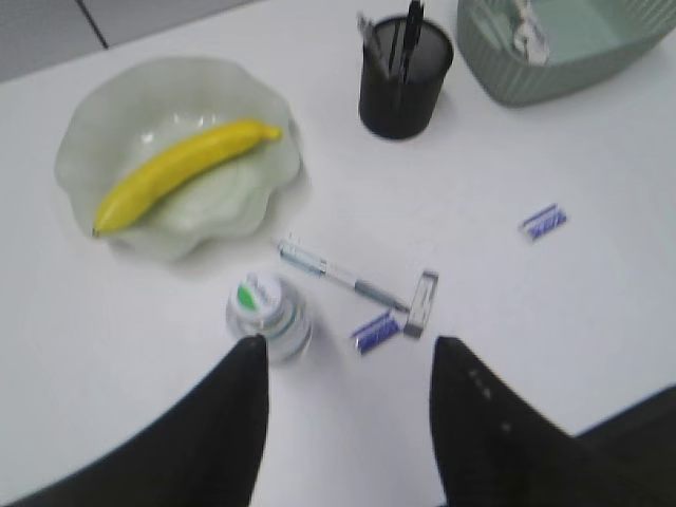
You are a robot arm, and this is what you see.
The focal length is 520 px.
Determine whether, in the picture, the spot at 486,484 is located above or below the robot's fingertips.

below

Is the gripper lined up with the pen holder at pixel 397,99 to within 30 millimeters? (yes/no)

no

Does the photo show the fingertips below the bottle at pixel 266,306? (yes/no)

yes

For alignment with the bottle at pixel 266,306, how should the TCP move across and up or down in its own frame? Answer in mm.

left: 46 millimeters / down: 74 millimeters

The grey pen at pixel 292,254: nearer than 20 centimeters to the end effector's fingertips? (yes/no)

no

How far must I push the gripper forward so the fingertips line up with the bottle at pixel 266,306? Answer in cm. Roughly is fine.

17 centimeters

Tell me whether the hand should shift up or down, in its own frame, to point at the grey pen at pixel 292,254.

down

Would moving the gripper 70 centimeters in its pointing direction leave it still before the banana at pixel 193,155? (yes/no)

no

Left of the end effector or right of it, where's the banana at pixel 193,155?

left

